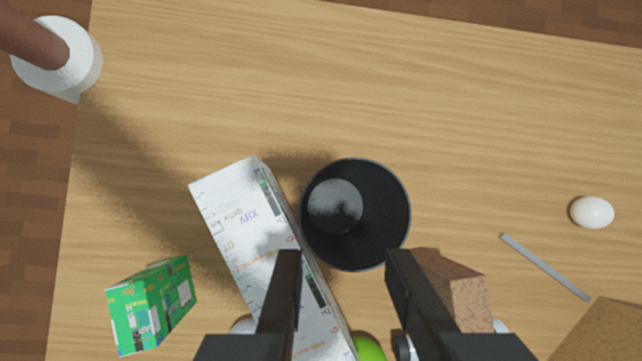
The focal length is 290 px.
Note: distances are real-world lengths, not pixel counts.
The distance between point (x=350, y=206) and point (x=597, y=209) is 12.3 inches.
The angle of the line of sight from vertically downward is 5°.
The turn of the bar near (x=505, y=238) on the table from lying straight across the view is 36°.
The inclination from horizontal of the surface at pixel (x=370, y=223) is 81°.
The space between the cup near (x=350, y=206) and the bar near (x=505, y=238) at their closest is 7.3 inches.
